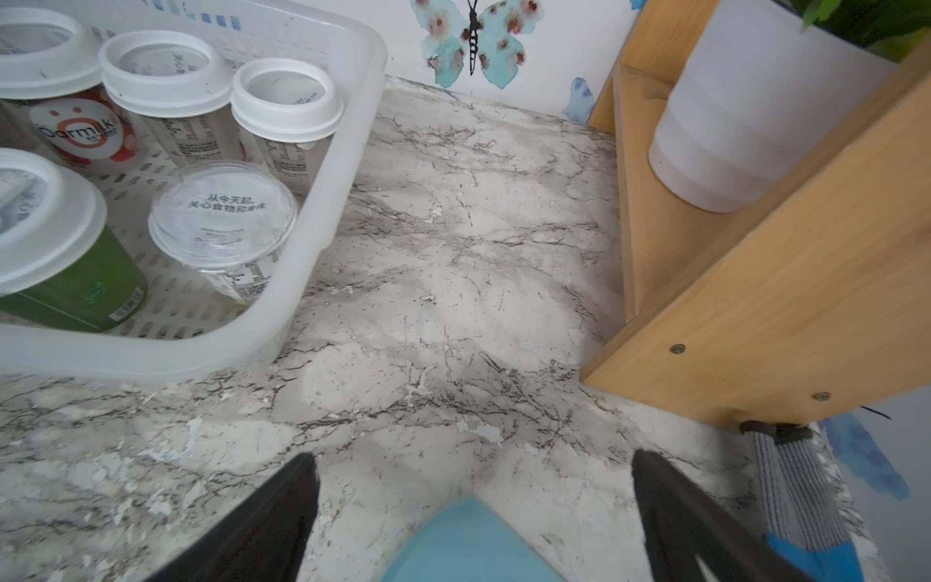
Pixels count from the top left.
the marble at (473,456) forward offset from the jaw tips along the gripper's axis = 7.9 centimetres
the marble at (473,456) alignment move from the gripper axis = 0.2 centimetres to the right, 9.4 centimetres down
